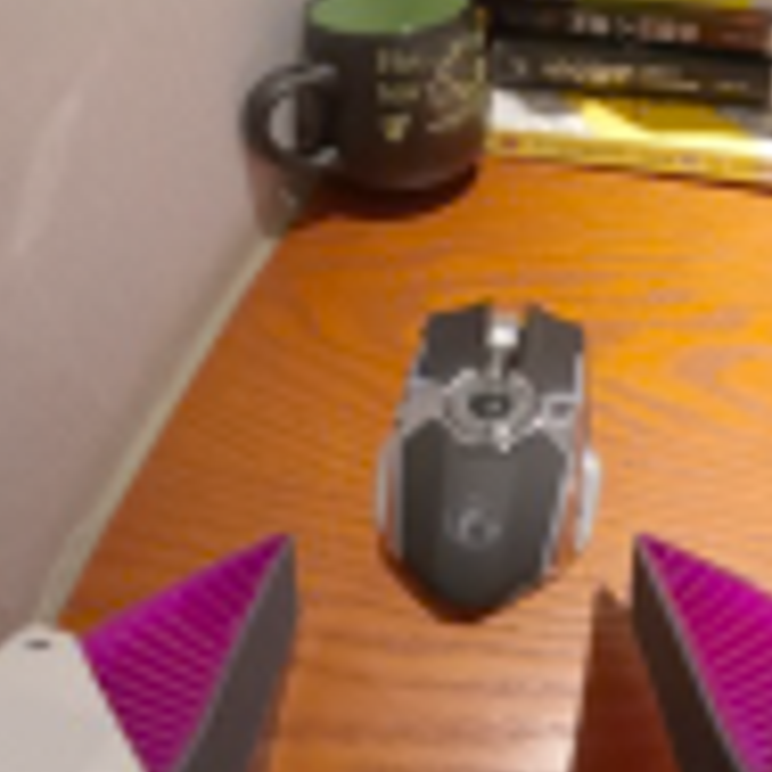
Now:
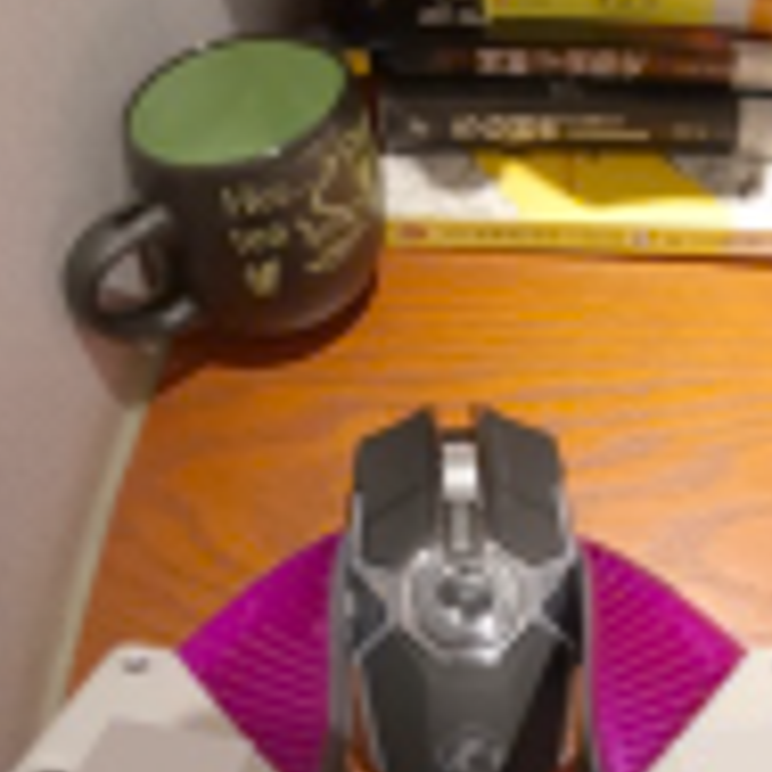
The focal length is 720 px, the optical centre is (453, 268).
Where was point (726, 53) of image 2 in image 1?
[763, 28]
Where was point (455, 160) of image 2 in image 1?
[547, 95]
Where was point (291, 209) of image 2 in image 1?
[424, 74]
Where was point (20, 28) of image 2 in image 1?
out of view
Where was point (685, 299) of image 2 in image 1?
[721, 211]
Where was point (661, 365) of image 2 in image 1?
[695, 249]
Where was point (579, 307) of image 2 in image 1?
[634, 207]
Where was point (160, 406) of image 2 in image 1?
[291, 240]
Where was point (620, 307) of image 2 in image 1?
[667, 210]
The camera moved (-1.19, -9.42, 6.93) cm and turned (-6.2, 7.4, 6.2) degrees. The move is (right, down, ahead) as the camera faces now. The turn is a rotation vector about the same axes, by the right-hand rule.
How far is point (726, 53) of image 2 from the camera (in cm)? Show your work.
In image 1: (763, 28)
Lens distortion: too large to triangulate
Estimated depth ≈ 29.1 cm
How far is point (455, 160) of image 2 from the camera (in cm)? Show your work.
In image 1: (547, 95)
Lens distortion: small
With the camera's turn undone = (547, 95) rotated by (6.2, -7.4, -6.2) degrees = (431, 7)
Disparity in y = 7 - 160 = -153 px
Pixels from centre = 7 - 268 = -261 px
Depth = (focal length · move down - pixels from centre · move ahead) / disparity = (720 · (-9.42) - (-261) · 6.93) / (-153) = (-6782.4 - (-1808.73)) / (-153) = -4973.67 / (-153) = 32.5 cm
